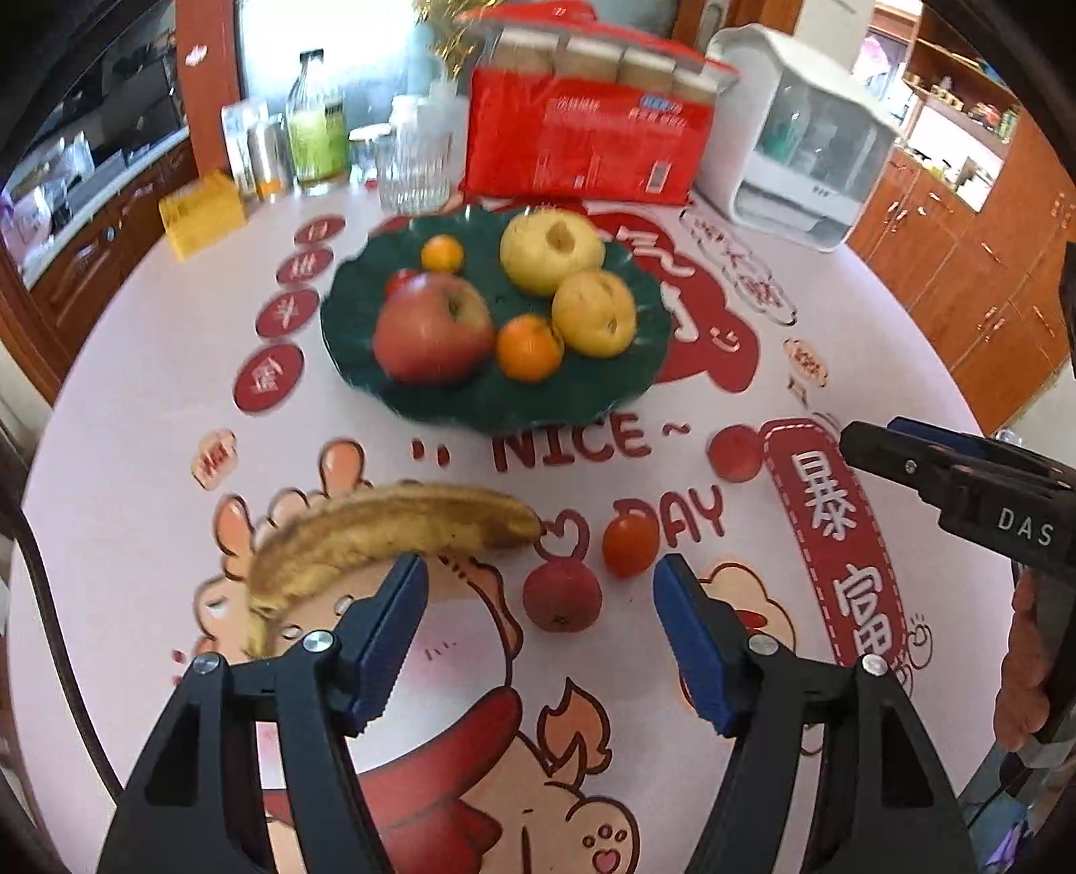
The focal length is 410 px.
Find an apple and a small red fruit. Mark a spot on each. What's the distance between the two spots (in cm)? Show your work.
Apple: at (435, 332), depth ≈ 19.4 cm
Small red fruit: at (562, 593), depth ≈ 16.3 cm
Offset in the image plane ≈ 13.2 cm
Depth offset = 19.4 - 16.3 = 3.1 cm
Distance = √(offset in the image plane² + depth offset²) = √(13.2² + 3.1²) = 13.6 cm
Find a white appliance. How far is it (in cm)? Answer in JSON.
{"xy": [797, 150], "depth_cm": 33.9}
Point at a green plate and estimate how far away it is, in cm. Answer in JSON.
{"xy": [584, 390], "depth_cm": 24.0}
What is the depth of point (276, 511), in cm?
19.0
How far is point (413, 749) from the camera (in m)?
0.143
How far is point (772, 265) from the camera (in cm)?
40.3
